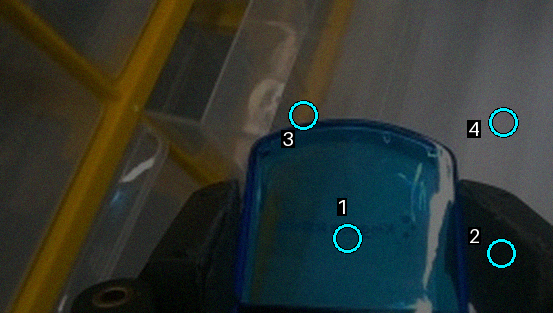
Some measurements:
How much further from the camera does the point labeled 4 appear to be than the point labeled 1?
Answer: 0.277 m.
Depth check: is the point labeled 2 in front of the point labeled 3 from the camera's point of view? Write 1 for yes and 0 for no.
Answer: 1
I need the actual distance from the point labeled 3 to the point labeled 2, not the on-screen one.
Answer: 0.315 m.
